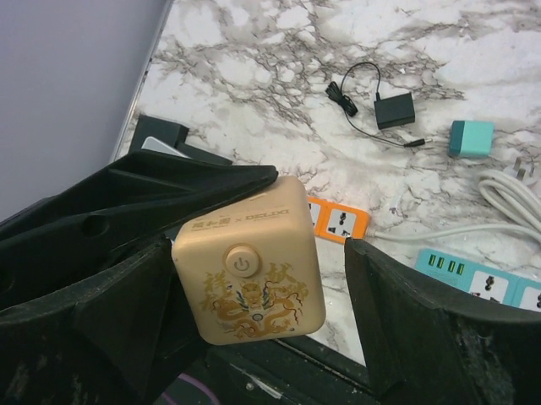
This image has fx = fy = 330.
Prompt: Is the gripper currently to the right of the black adapter at pixel column 395, row 110, so that it must move left? Yes or no?
Response: no

Prompt: How far from the tips of my gripper is the small teal cube at pixel column 471, row 137, in cm? Number only.
Response: 36.3

Prompt: side-to-side offset of the beige cube socket at pixel column 249, row 270 from fingertips
Answer in cm. Number only. Positive means right.
Response: -0.3

